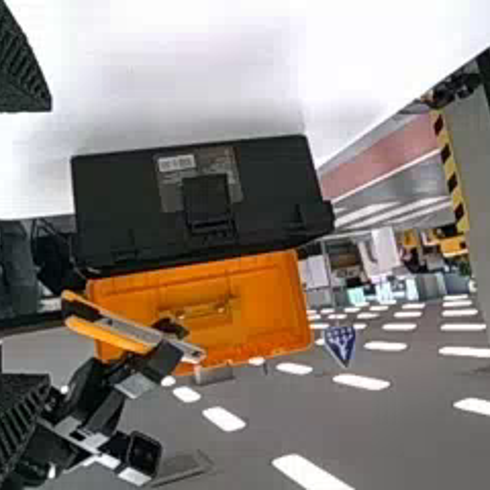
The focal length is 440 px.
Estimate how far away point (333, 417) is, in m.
5.26
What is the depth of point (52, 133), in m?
0.50
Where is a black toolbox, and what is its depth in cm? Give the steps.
Position in the image: (197, 203)
Edges: (76, 218), (320, 193)
Apparent size = √((320 - 76)² + (218 - 193)²) = 245 px
Actual size ≈ 32.8 cm
Distance = focal length × actual size / apparent size = 440 × 32.8 / 245 = 58.9 cm
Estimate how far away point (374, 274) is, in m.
9.67
